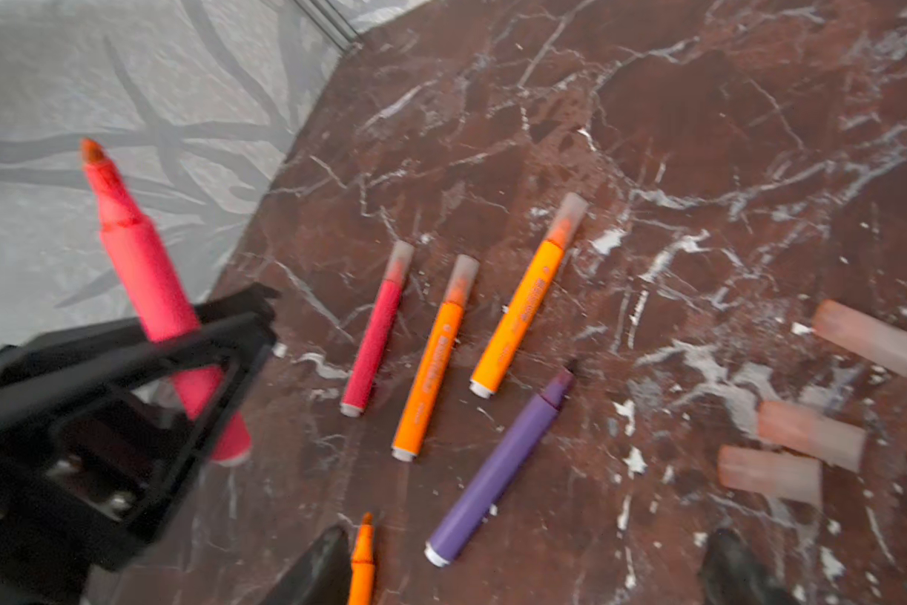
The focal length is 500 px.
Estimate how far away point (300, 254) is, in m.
0.537
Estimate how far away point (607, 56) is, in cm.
39.9
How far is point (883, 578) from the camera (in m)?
0.174
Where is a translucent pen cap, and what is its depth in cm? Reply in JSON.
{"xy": [570, 209], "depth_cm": 32.6}
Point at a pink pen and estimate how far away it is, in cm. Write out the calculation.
Location: (387, 302)
Edge pixels: (350, 415), (406, 243)
Size in pixels = sqrt((406 - 350)^2 + (415 - 243)^2) = 181 px
Real size ≈ 13.3 cm
Distance from the camera = focal length * real size / size in pixels = 500 * 13.3 / 181 = 36.7 cm
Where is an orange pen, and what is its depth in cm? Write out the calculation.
Location: (546, 262)
Edge pixels: (478, 394), (580, 197)
Size in pixels = sqrt((580 - 478)^2 + (394 - 197)^2) = 222 px
Real size ≈ 13.3 cm
Distance from the camera = focal length * real size / size in pixels = 500 * 13.3 / 222 = 30.0 cm
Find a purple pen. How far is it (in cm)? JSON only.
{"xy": [457, 528], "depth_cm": 26.1}
